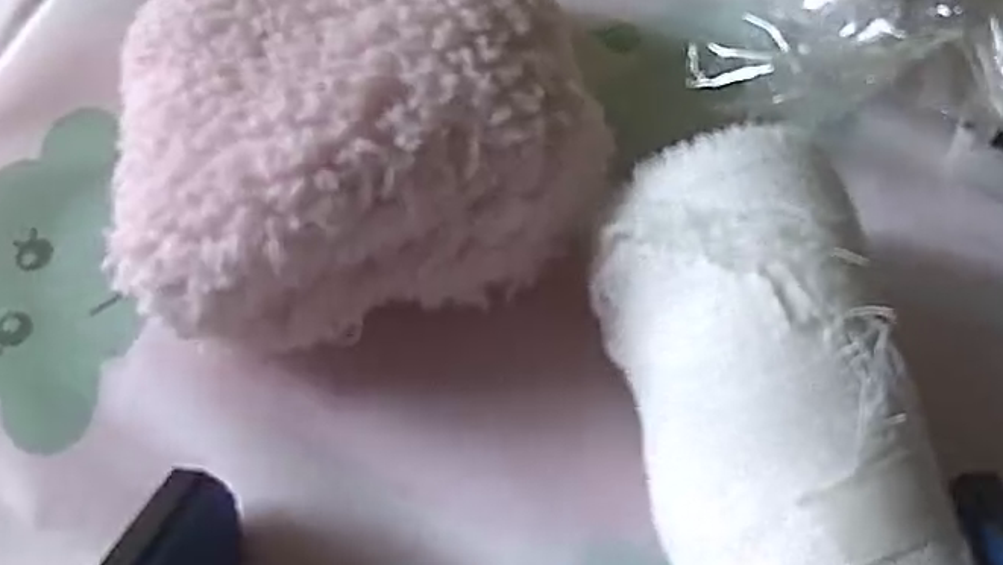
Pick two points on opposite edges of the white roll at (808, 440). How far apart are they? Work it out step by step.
Actual span: about 3.3 cm
Edges: (650, 490), (916, 407)
Apparent span = sqrt((916 - 650)^2 + (490 - 407)^2) = 279 px
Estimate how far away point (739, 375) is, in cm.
10.4
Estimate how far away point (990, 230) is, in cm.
14.8
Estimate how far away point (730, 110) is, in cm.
16.2
